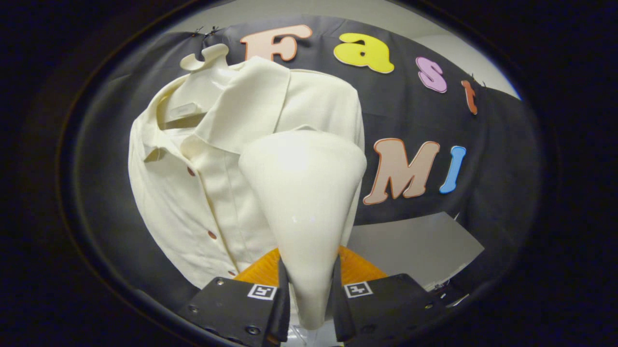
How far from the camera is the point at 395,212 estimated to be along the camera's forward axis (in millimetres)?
661

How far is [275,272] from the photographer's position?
0.279 ft

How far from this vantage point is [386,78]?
427mm

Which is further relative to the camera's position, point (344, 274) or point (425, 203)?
point (425, 203)

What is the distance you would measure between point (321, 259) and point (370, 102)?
0.564m

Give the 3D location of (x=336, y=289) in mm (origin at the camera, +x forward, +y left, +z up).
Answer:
(64, -13, -72)

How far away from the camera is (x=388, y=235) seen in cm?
41.2

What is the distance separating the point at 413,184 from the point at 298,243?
0.691 metres

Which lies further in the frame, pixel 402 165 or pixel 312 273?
pixel 402 165

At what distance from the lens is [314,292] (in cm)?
8.6

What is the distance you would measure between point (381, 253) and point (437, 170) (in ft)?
1.846

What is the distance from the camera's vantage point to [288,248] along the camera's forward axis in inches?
3.65

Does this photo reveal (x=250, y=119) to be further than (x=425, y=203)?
No

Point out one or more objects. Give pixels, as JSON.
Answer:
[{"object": "black cloth wall", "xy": [483, 144]}, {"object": "cream short-sleeved shirt", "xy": [193, 193]}, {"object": "cream garment steamer", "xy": [304, 193]}, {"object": "pale hanger", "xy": [208, 56]}]

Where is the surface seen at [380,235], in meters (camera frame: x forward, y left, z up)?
(0.413, -0.204, -0.205)

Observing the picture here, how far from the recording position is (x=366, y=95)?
45.9 centimetres

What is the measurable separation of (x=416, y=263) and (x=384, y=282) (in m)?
0.386

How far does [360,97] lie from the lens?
1.514ft
